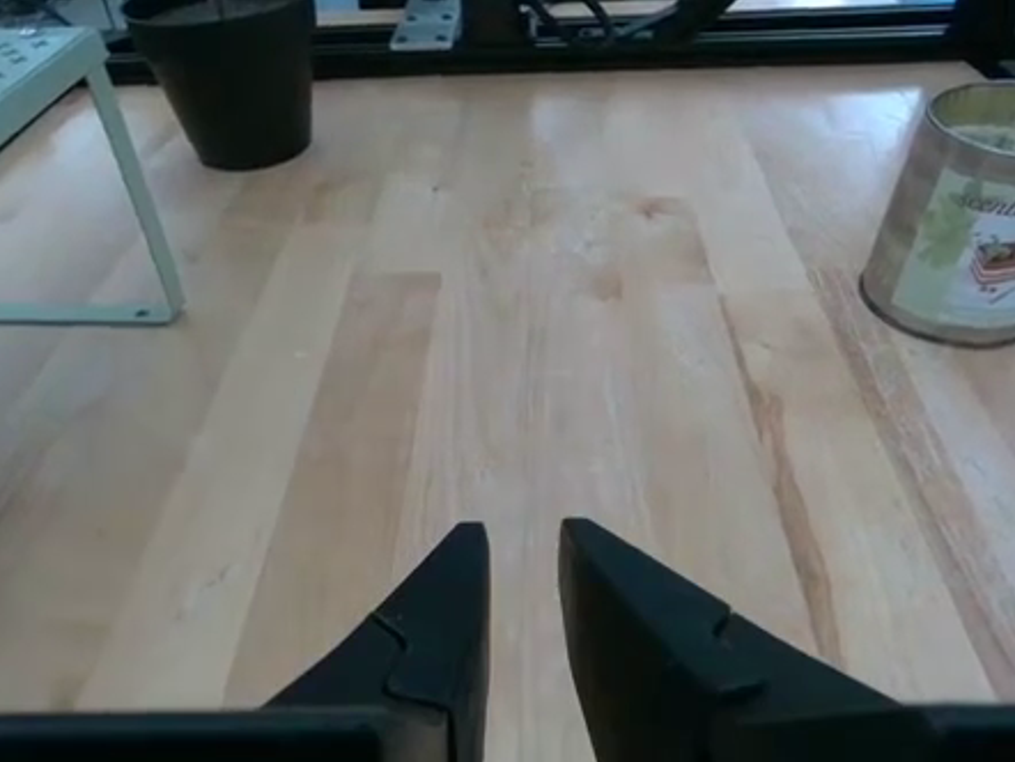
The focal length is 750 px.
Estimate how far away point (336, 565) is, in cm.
26.9
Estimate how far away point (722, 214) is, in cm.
42.6
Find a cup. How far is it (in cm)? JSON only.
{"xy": [983, 271], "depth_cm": 30.5}
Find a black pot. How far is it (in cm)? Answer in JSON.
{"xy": [228, 60], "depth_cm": 44.8}
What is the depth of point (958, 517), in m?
0.266
